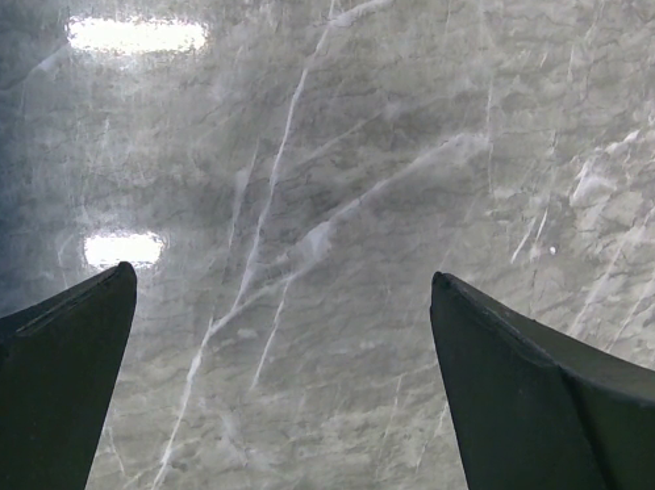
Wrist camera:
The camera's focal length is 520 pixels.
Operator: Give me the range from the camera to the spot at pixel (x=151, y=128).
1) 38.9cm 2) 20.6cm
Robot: 2
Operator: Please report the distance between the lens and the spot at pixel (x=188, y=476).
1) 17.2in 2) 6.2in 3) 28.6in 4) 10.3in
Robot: 4
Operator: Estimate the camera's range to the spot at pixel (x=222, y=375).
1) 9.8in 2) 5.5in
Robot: 1
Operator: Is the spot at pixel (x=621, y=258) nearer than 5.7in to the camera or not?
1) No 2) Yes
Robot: 1
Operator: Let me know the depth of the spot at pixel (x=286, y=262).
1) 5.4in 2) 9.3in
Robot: 2
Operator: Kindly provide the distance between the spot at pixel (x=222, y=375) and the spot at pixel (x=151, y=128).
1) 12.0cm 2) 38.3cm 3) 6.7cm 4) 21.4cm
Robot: 1
